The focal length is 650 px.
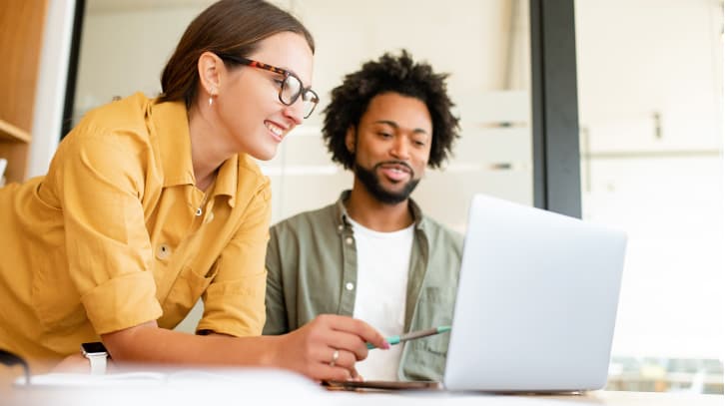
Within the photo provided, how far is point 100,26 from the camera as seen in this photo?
8.46 feet

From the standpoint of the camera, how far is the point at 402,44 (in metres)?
2.38

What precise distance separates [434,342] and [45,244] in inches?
45.4

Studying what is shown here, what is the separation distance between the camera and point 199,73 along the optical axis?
4.40 ft

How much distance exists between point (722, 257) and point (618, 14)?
0.97m

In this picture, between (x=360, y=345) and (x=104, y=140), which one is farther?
(x=104, y=140)

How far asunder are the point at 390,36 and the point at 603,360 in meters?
1.62

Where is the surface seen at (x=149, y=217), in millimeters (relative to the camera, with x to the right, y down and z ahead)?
(-412, 29, 1255)

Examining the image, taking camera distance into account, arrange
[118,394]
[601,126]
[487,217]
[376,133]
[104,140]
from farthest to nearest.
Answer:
[601,126], [376,133], [104,140], [487,217], [118,394]

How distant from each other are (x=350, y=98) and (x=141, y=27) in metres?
0.92

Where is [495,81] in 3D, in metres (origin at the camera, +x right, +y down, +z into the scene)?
(0.47, -0.43, 2.29)

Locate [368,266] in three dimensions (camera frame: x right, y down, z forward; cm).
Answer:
(2, 20, 205)

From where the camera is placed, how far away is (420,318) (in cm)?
195

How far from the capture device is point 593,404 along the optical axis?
2.55 feet

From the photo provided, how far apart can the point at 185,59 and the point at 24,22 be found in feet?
3.64

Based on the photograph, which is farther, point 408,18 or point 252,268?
point 408,18

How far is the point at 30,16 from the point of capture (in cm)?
215

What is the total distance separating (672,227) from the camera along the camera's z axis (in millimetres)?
2533

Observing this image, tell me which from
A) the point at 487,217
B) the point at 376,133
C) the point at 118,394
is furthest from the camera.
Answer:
the point at 376,133

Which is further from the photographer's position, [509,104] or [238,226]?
[509,104]

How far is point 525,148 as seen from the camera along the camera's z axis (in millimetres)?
2230

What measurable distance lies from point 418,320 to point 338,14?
119 cm

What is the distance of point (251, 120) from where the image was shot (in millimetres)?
1333
